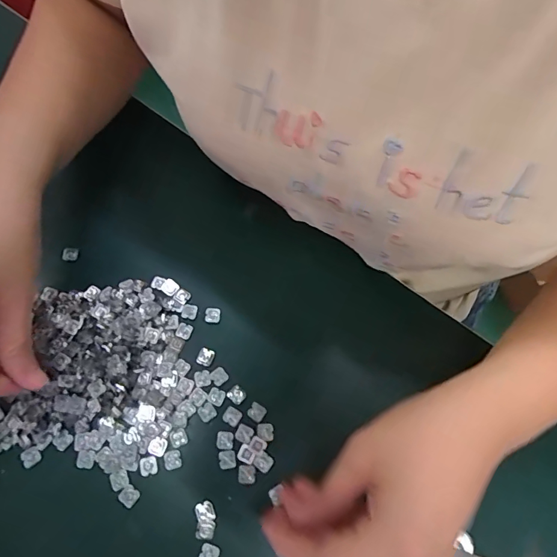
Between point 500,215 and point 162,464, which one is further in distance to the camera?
point 162,464

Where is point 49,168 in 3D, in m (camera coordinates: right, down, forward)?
(-0.139, -0.067, 0.264)

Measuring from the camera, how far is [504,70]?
169 millimetres

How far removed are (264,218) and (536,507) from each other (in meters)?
0.266

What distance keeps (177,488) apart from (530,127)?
0.265m

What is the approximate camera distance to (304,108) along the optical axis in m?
0.220

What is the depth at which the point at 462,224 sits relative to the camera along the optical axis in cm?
21.7

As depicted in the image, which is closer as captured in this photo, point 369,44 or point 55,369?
point 369,44

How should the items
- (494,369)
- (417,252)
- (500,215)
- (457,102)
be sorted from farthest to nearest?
(417,252), (494,369), (500,215), (457,102)

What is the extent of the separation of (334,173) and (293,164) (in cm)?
2.5

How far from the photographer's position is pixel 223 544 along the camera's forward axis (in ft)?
0.836

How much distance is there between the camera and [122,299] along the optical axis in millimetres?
305

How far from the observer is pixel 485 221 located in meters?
0.211

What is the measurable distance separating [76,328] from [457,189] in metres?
0.248

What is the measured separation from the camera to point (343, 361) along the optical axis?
317 millimetres

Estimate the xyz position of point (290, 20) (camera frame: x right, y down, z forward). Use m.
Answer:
(0.006, -0.116, 0.195)

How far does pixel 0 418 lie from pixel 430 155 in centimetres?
29.4

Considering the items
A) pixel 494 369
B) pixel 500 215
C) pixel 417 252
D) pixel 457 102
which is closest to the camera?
pixel 457 102

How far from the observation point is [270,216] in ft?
1.117

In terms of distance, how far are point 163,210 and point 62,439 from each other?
0.181 meters

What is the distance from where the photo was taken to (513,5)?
15.8 centimetres

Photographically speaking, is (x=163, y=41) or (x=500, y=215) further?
(x=163, y=41)

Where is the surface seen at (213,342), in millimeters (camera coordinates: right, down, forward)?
(-45, 45, 303)
